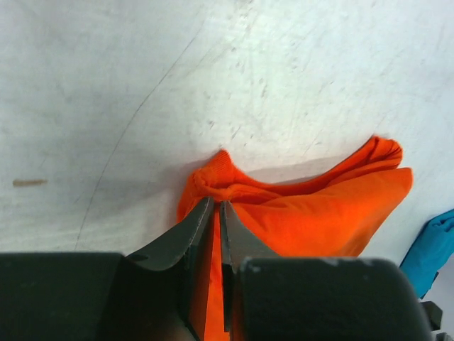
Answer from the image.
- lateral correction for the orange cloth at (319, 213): 7.6 cm right
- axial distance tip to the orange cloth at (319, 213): 2.7 cm
